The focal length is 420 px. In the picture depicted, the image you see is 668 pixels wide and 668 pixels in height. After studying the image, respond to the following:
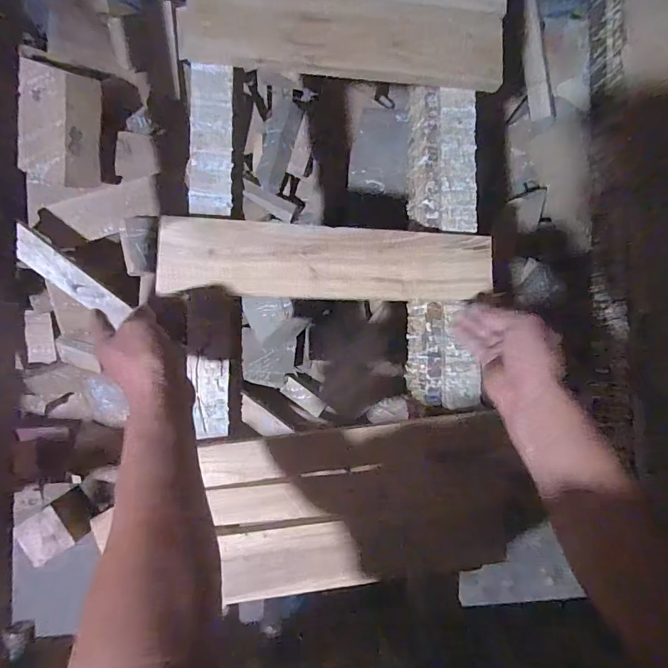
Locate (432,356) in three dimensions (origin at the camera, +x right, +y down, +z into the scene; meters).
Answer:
(0.138, 0.031, 0.576)

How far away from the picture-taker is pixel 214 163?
529mm

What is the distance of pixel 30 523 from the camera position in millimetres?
1023

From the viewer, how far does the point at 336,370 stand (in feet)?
3.827

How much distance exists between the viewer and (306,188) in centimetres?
110.5

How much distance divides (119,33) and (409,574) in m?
1.214

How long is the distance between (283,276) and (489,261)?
0.882 ft

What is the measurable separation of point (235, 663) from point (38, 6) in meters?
1.227

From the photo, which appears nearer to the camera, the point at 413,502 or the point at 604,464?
the point at 604,464

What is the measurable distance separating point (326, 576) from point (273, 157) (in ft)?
2.975

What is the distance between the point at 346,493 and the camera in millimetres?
593

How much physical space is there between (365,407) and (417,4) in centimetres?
86.5

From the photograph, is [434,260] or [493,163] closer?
[434,260]

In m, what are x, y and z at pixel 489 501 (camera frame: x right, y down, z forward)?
(0.224, 0.241, 0.589)

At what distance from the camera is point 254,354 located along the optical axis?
1.060 metres

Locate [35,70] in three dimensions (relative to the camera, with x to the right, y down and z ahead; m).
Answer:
(-0.593, -0.525, 0.848)

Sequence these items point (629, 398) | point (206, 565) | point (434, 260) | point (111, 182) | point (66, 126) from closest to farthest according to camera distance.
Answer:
point (206, 565) < point (434, 260) < point (629, 398) < point (66, 126) < point (111, 182)

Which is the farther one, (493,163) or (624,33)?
(493,163)

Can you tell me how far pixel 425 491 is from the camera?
61.0cm

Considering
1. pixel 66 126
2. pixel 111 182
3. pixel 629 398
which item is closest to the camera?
pixel 629 398

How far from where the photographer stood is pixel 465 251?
0.544 metres

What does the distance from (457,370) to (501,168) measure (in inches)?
27.98

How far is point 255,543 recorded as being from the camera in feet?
1.638
